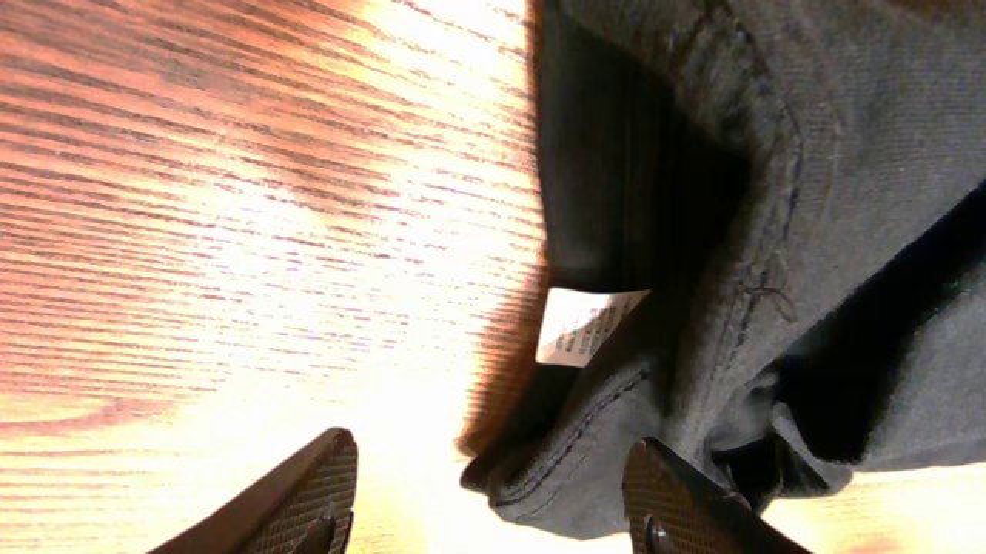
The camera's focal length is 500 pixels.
**Question:** How far does the arm still need to advance before the fingertips are even with the black fabric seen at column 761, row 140? Give it in centimetres. Roughly is fine.
**Answer:** 3

**Question:** lateral delta fingertips to the black fabric
Give it in centimetres. Roughly is fine. Count right as positive.
**Answer:** +5

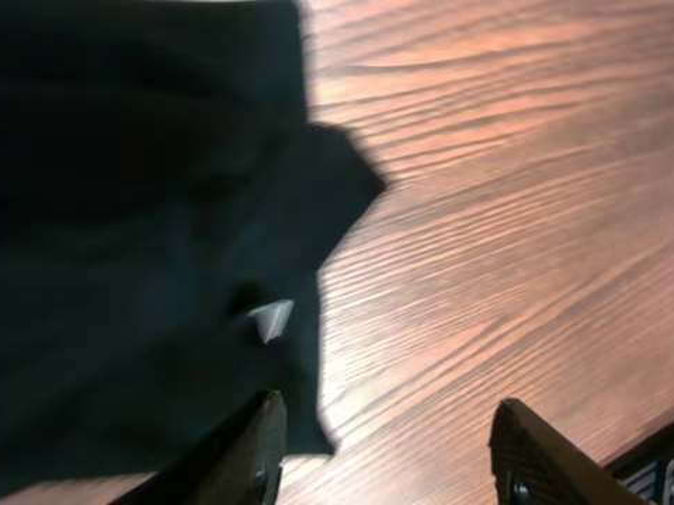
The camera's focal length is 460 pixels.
**Question:** How far does the arm still need to advance before the fingertips are even with the black fabric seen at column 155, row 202? Give it in centimetres. Roughly is fine.
**Answer:** 10

**Question:** lateral delta fingertips to the black fabric
Give it in centimetres. Roughly is fine. Count right as positive.
**Answer:** -10

